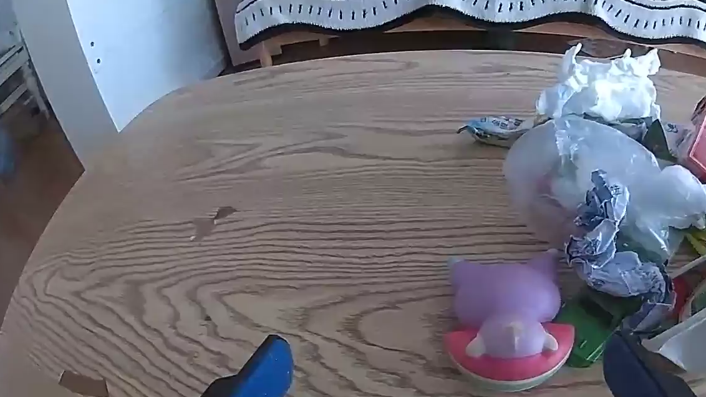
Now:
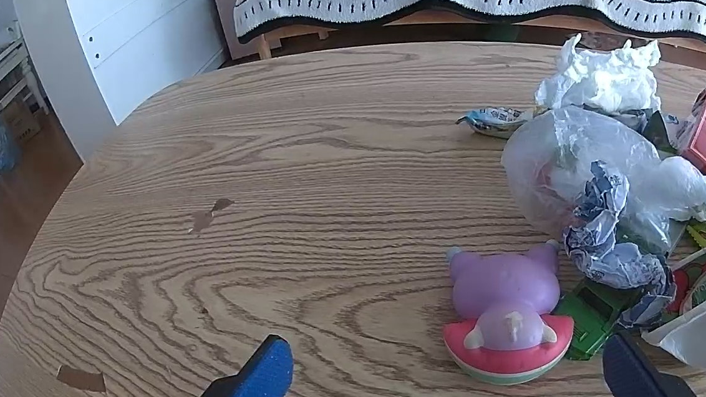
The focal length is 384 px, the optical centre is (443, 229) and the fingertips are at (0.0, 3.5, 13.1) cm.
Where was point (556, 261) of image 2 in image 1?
[557, 270]
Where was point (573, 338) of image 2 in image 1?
[574, 346]
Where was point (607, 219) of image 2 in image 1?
[607, 228]
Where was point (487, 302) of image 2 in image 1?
[488, 310]
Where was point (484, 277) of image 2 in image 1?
[486, 286]
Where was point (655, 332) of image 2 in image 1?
[655, 339]
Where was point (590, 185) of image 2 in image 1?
[590, 195]
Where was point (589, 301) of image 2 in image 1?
[590, 309]
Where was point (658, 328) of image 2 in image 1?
[658, 335]
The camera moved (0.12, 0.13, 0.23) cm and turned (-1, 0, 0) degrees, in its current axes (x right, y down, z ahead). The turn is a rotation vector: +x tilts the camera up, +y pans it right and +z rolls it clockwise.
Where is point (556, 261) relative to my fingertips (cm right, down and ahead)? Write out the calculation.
Match in image 1: (557, 270)
Lens distortion: small
With the camera's turn undone = (557, 270) rotated by (1, 0, 0) degrees = (557, 263)
Disparity in y = 263 - 261 = 2 px, too small to triangulate
Depth ≈ 20.1 cm
Right of the camera ≈ 6.1 cm
Down from the camera ≈ 1.8 cm
Offset = (right, down, depth) - fingertips = (6.1, 1.8, 20.1) - (0.0, 3.5, 13.1) = (6.1, -1.7, 7.0) cm
Would the fingertips close on that exact spot? no
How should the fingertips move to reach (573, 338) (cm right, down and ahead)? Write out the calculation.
Match in image 1: (574, 346)
Lens distortion: small
With the camera's turn undone = (574, 346) rotated by (1, 0, 0) degrees = (573, 339)
Disparity in y = 339 - 338 = 1 px, too small to triangulate
Depth ≈ 18.3 cm
Right of the camera ≈ 6.6 cm
Down from the camera ≈ 5.6 cm
Offset = (right, down, depth) - fingertips = (6.6, 5.6, 18.3) - (0.0, 3.5, 13.1) = (6.6, 2.1, 5.2) cm
Would the fingertips close on that exact spot? no
